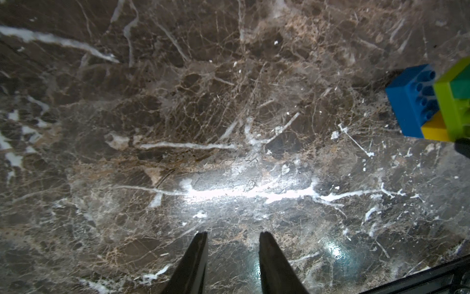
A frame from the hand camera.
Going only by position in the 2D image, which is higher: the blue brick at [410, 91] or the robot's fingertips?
The blue brick at [410, 91] is higher in the 2D image.
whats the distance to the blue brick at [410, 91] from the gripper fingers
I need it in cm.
About 20.6 cm from the blue brick at [410, 91].
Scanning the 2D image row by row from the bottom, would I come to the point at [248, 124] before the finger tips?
No.
